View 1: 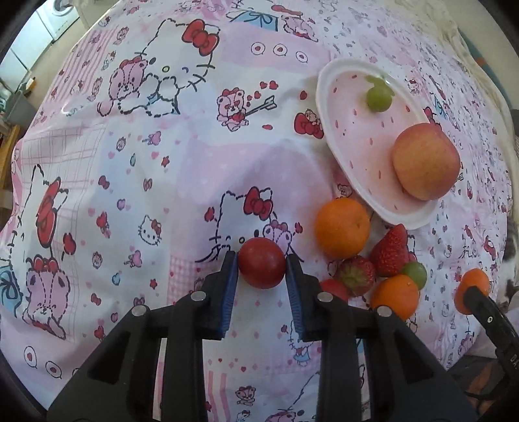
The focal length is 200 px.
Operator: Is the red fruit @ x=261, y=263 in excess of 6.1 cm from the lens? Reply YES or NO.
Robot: YES
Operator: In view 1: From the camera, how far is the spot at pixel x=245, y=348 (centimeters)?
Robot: 10.9 cm
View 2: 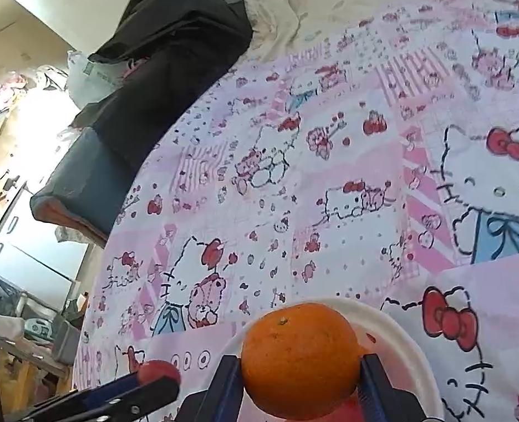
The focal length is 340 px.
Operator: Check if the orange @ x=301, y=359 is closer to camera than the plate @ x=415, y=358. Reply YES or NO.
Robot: YES
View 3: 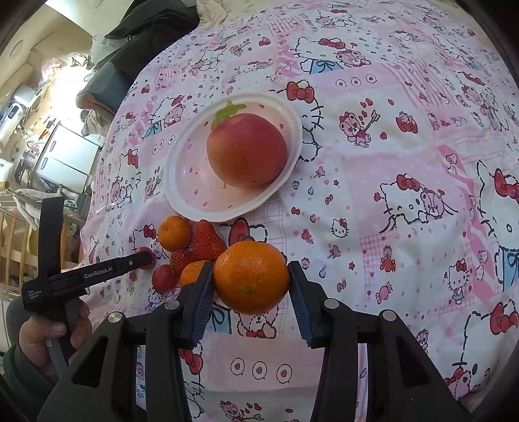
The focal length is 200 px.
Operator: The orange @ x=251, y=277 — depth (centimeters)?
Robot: 9.4 cm
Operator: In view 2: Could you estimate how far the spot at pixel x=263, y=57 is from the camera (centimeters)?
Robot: 77.4 cm
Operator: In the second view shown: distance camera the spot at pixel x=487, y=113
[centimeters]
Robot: 25.2 cm
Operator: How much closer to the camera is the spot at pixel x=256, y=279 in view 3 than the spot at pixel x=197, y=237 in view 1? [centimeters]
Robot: 2.3 cm
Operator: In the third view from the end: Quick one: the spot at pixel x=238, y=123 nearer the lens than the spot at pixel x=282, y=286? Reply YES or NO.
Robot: NO
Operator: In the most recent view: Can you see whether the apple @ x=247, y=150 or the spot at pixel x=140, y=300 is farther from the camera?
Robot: the spot at pixel x=140, y=300
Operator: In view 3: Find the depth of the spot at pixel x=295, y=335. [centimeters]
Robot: 14.4 cm
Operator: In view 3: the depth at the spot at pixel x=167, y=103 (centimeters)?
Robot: 36.6 cm
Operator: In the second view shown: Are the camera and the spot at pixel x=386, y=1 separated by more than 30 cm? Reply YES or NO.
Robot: YES
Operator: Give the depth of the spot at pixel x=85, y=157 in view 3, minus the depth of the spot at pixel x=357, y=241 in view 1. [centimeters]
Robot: 169.7 cm
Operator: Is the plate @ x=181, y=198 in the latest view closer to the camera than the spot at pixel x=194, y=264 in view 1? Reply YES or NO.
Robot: NO
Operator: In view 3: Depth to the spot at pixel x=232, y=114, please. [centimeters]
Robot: 27.7 cm
